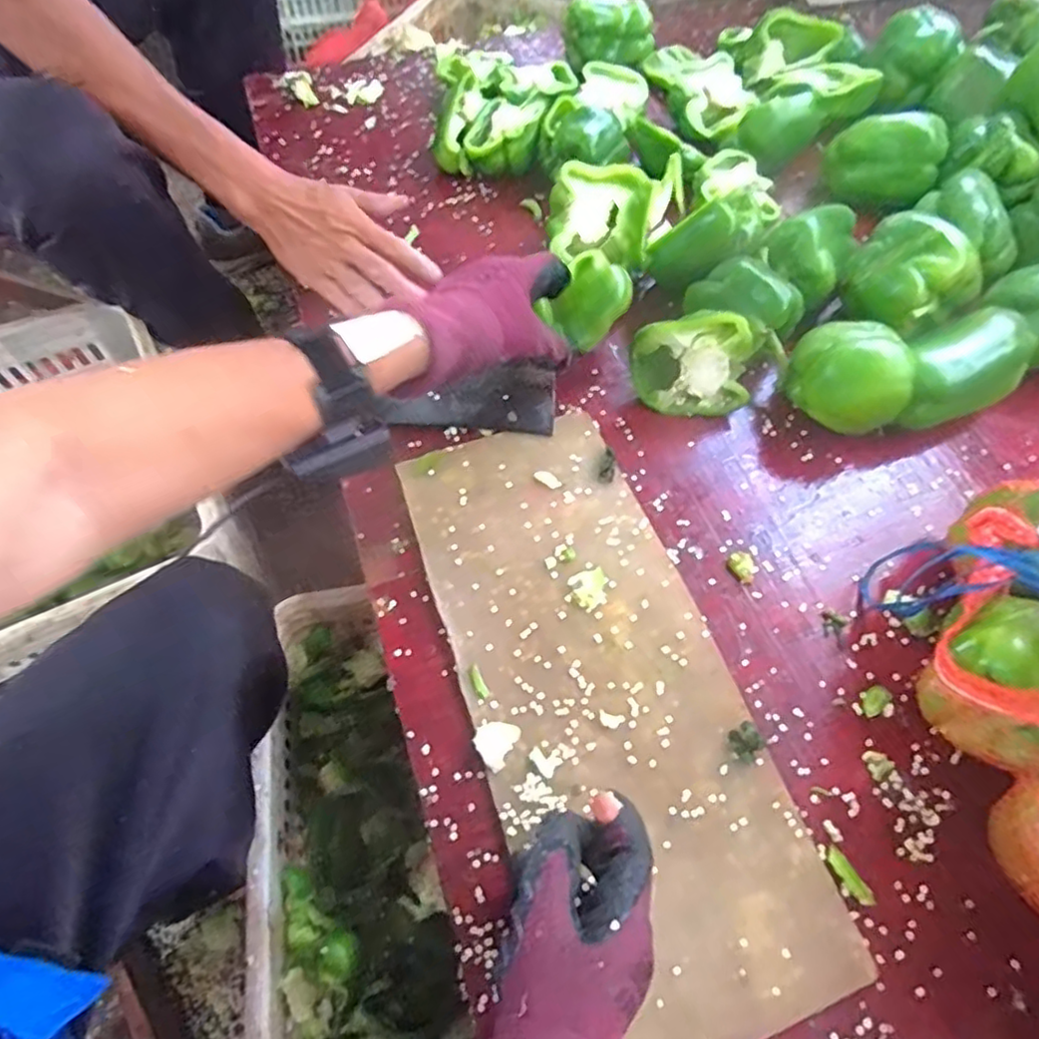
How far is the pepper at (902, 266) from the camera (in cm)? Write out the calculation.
Opposite edges: (841, 285), (983, 284)
Physical size ≈ 12.4 cm
Size in the image = √((983 − 841)² + (285 − 284)²) = 142 px
Focal length ≈ 650 px
Depth = focal length × physical size / size in the image = 650 × 12.4 / 142 = 56.8 cm
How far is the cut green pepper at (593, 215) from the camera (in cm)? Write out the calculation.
Opposite edges: (627, 164), (627, 269)
Physical size ≈ 9.8 cm
Size in the image = 269 − 164 = 105 px
Depth = focal length × physical size / size in the image = 650 × 9.8 / 105 = 60.7 cm
